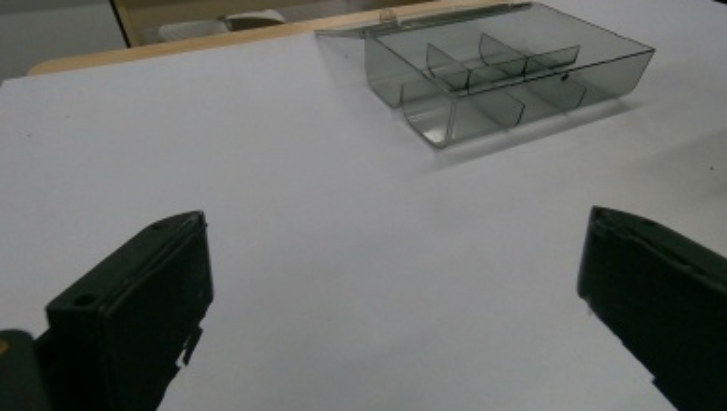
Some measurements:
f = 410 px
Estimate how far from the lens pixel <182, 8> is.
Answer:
1.268 meters
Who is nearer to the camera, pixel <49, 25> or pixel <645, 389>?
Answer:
pixel <645, 389>
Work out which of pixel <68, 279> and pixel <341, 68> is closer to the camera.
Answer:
pixel <68, 279>
